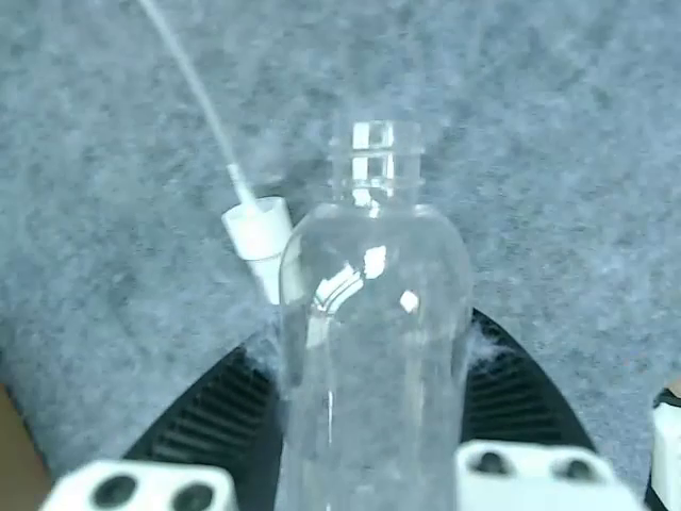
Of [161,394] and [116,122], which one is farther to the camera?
[161,394]

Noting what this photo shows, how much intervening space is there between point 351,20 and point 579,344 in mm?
155

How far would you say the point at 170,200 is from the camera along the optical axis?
18.7 cm

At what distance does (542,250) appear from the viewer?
18.6 centimetres

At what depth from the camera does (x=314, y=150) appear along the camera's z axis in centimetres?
17.6

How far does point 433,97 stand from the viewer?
166mm

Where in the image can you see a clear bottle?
(372, 298)

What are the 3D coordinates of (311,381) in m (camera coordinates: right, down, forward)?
(-0.007, 0.031, 0.115)

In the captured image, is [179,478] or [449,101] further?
[449,101]

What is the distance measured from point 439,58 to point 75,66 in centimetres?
12.7

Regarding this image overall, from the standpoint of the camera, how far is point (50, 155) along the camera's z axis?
0.183 m

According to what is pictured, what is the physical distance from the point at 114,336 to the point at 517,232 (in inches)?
6.96

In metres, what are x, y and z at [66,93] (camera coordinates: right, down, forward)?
(-0.098, -0.058, 0.173)

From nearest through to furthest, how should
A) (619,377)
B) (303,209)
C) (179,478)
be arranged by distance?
(179,478), (303,209), (619,377)

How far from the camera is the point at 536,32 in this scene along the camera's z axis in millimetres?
156

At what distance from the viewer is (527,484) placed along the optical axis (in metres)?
0.071

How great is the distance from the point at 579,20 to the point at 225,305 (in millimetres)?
166

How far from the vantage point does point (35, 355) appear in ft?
0.725
